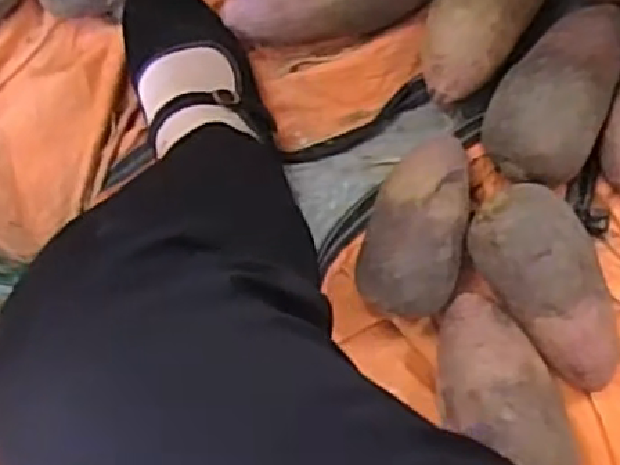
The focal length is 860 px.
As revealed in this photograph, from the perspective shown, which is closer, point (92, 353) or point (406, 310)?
point (92, 353)

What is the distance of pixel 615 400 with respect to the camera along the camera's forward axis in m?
0.635

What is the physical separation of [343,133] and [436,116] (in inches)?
2.88

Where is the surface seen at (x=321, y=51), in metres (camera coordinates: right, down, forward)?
(0.009, -0.142, 0.696)

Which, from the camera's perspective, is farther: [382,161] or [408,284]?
[382,161]

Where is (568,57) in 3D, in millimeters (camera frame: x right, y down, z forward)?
(175, -118, 612)

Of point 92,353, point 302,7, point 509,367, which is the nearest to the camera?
point 92,353

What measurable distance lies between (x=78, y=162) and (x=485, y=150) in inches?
12.74

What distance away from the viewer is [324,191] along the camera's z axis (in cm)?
68.7

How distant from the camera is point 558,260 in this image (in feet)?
1.909

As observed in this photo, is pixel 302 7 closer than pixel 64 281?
No

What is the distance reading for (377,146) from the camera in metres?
0.690

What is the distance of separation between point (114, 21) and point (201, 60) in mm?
127

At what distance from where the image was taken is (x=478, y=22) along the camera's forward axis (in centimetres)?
62.2

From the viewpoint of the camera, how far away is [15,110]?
0.710 metres

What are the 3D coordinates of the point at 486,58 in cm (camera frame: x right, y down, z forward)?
(12.4, -12.2, 63.4)

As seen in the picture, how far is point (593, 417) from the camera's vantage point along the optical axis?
2.072ft

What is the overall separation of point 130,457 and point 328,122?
45.3 cm

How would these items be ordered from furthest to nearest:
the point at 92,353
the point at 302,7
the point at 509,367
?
the point at 302,7, the point at 509,367, the point at 92,353

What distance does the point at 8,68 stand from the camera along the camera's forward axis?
0.725 m

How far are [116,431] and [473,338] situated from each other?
36.9 centimetres

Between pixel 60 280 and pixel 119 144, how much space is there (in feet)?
1.430

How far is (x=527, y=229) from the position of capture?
58.4 centimetres
